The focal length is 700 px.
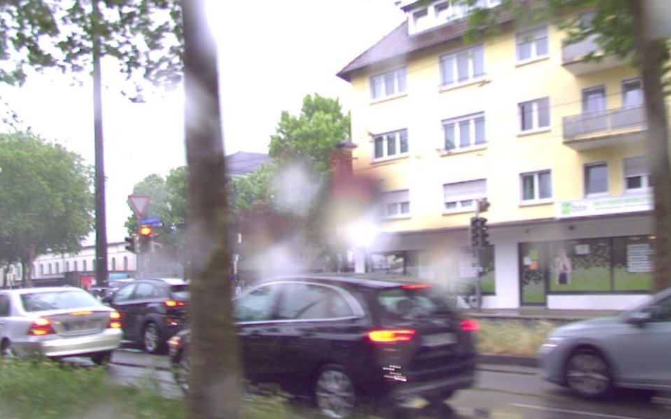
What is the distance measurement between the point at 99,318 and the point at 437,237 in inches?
755

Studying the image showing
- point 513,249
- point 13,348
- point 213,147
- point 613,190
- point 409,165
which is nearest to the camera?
point 213,147

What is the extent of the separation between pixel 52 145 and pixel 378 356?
7932cm

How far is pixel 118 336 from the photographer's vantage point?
1216 cm

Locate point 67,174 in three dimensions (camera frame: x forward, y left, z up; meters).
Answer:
(80.66, 29.17, 3.57)

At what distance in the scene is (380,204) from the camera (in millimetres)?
33313

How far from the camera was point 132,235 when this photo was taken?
72036 millimetres

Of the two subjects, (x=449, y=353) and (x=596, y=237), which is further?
(x=596, y=237)

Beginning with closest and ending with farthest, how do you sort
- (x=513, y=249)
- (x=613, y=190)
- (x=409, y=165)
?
(x=613, y=190), (x=513, y=249), (x=409, y=165)

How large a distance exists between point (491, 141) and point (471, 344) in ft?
74.1

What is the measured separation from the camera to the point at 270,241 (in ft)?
257

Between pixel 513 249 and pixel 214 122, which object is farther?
pixel 513 249

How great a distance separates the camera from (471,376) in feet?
22.9

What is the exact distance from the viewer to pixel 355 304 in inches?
279

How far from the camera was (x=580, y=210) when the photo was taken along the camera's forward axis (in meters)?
24.5

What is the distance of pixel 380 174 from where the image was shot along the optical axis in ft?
109

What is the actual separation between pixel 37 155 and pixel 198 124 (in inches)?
3274

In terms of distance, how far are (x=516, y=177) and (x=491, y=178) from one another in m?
1.21

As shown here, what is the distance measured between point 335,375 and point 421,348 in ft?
3.02

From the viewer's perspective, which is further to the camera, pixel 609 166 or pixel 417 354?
pixel 609 166

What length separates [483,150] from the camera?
2925 cm

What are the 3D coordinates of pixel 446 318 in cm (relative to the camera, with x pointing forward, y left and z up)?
(712, -116, -110)

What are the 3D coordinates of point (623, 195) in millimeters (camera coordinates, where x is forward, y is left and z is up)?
(24640, -10397, 522)
